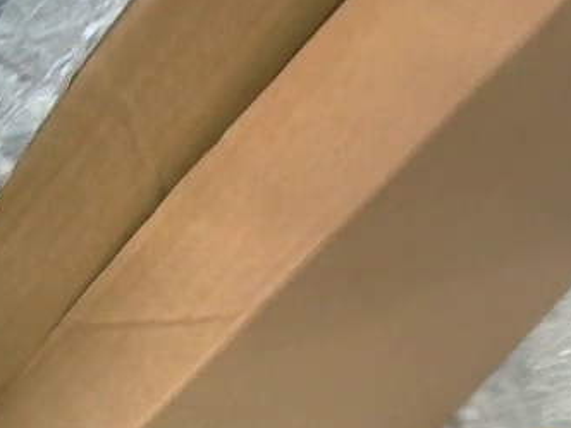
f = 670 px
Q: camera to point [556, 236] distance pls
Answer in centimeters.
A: 23.6
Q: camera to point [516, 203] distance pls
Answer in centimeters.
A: 20.2
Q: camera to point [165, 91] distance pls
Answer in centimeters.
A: 17.3
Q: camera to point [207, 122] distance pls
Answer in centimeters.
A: 18.5
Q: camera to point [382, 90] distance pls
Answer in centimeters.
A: 16.8
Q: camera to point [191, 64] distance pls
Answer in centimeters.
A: 17.2
